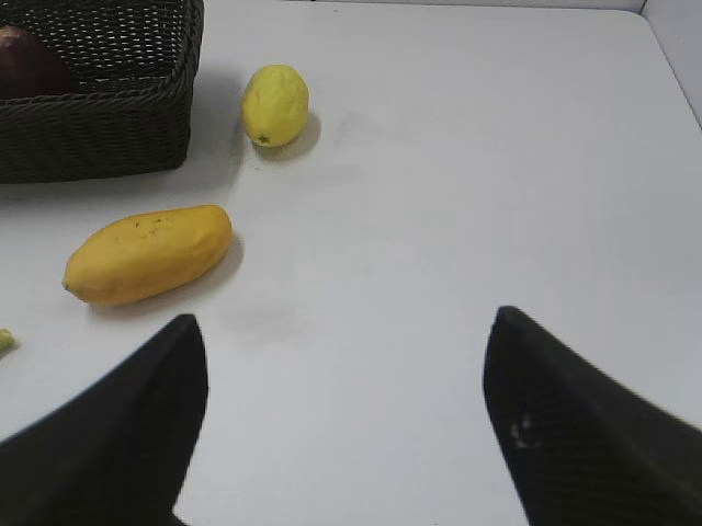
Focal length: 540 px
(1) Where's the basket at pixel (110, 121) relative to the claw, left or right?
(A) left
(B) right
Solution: (A) left
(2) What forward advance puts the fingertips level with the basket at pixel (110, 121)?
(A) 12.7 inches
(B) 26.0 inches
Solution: (A) 12.7 inches
